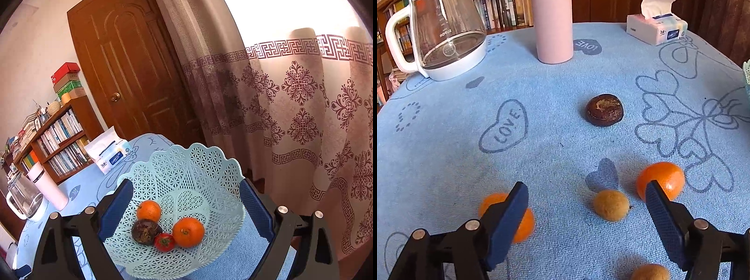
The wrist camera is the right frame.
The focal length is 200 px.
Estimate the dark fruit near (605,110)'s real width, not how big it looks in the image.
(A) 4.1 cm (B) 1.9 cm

(A) 4.1 cm

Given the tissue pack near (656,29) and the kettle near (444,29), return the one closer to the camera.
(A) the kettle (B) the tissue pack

(A) the kettle

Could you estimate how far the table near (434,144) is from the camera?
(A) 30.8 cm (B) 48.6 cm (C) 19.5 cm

(C) 19.5 cm

